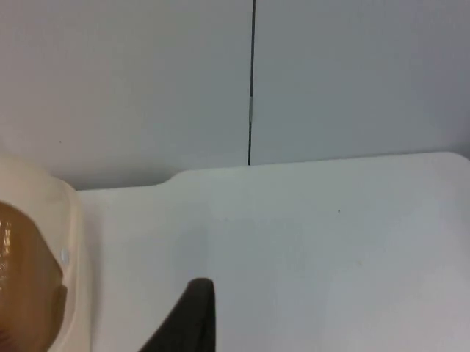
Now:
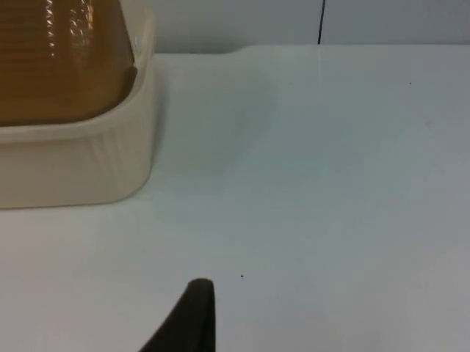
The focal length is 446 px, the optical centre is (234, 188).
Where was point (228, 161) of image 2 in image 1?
hidden
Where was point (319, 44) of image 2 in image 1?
[249, 165]
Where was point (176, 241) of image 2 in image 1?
out of view
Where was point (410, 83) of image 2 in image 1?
[337, 208]
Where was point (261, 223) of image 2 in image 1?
out of view
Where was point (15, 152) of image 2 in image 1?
out of view
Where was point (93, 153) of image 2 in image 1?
out of view
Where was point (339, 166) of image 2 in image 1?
[281, 326]
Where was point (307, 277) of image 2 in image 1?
out of view
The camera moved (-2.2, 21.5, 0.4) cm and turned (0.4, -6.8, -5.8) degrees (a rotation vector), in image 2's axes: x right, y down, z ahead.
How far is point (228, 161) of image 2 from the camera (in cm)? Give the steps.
In image 1: hidden, so can't triangulate
Depth ≈ 56.5 cm
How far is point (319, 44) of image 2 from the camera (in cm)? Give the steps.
In image 1: (249, 165)
Lens distortion: small
With the camera's turn undone = (249, 165) rotated by (-0.4, 6.8, 5.8) degrees = (304, 172)
Disparity in y = 172 - 44 = 128 px
Pixels from centre = 172 - 188 = -16 px
Depth = (focal length × move down - pixels from centre × move ahead) / disparity = (446 × 21.5 - (-16) × 0.4) / 128 = (9589 - (-6.4)) / 128 = 9595.4 / 128 = 75.0 cm
